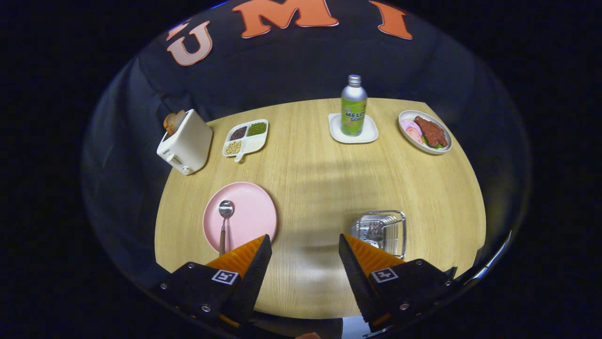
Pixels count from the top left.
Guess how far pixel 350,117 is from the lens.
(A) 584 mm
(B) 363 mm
B

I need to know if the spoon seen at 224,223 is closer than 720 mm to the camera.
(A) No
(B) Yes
B

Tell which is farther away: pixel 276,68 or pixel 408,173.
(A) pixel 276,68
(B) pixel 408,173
A

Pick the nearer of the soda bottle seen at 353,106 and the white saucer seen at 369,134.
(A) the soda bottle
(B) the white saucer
A

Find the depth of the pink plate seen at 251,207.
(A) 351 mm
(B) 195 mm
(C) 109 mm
A

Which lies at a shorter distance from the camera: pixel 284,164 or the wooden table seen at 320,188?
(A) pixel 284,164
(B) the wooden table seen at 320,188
B

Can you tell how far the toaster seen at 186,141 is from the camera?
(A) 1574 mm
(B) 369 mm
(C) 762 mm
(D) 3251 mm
B

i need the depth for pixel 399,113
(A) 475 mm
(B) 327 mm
A

